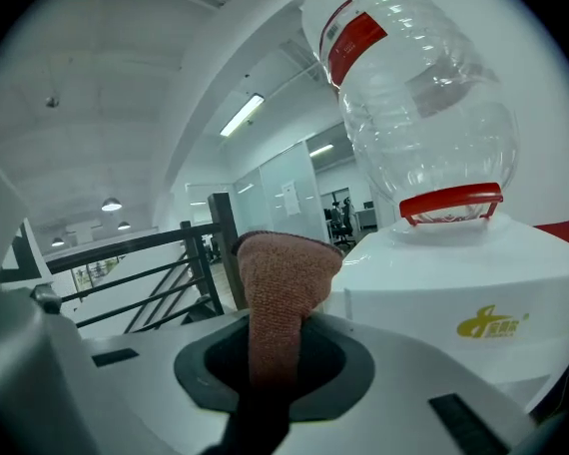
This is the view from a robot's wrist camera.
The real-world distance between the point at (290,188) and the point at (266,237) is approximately 3.00 meters.
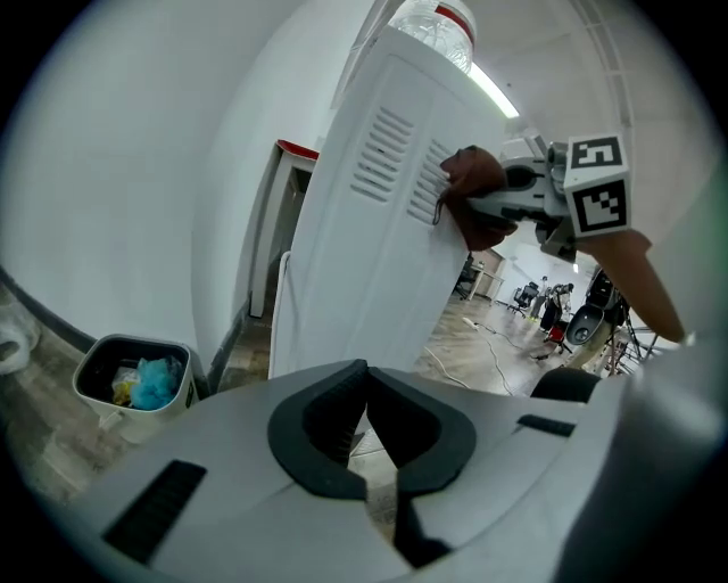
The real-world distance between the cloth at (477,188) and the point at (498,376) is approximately 1.24 meters.
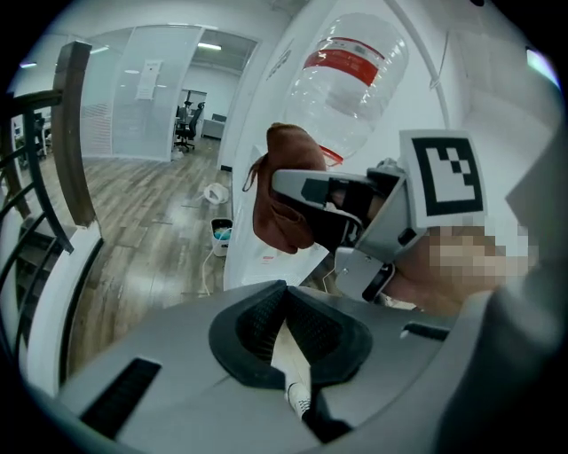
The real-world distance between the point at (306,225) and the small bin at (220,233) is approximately 0.86 meters.
